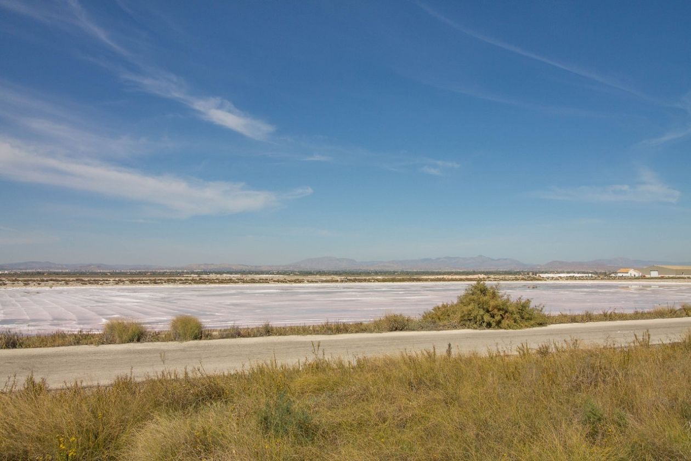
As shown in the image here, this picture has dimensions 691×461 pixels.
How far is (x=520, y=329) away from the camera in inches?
864

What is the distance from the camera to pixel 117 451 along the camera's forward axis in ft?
20.4

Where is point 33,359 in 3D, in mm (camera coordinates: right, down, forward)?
(-9228, 3808, 14195)

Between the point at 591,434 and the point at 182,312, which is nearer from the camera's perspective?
the point at 591,434

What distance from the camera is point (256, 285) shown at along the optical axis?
7625 cm

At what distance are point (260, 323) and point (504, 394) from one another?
1809 centimetres

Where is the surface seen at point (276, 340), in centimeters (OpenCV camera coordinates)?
(-259, 409, 1791)

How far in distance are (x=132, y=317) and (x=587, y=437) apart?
26285mm

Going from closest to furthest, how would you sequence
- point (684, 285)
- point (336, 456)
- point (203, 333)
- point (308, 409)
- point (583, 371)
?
point (336, 456) < point (308, 409) < point (583, 371) < point (203, 333) < point (684, 285)

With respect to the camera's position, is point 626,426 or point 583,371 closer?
point 626,426

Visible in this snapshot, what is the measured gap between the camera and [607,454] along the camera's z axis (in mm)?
5578

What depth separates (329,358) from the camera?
13281mm

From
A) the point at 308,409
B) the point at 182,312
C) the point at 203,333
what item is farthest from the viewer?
the point at 182,312

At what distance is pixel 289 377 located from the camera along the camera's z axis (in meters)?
9.71

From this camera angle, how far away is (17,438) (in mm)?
6238

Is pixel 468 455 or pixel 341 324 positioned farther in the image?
pixel 341 324

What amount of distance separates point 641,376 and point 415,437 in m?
5.11

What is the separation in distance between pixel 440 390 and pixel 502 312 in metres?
16.0

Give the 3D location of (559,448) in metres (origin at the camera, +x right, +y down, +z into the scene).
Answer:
(2.39, 2.43, 5.36)

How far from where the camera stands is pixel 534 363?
9.62 metres

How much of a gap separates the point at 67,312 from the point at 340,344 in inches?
912

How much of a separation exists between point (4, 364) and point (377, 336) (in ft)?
39.8

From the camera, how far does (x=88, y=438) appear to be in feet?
20.9
